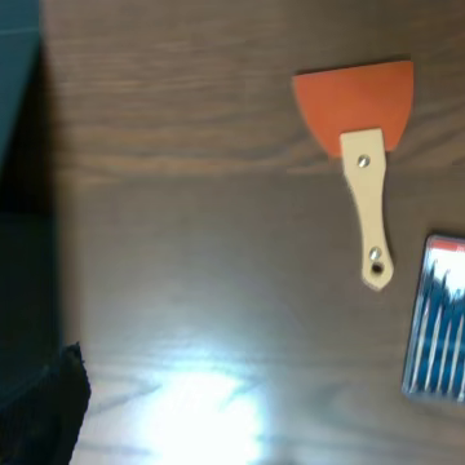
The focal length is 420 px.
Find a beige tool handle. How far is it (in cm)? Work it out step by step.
Pixel: (362, 142)
Opposite edges: (360, 130), (379, 289)
Size in the image = √((379 − 360)² + (289 − 130)²) = 160 px
Physical size ≈ 12.8 cm
Distance = focal length × physical size ÷ size in the image = 420 × 12.8 ÷ 160 = 33.6 cm
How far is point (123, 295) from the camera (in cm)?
36.7
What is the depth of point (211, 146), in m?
0.360
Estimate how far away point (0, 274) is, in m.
0.308
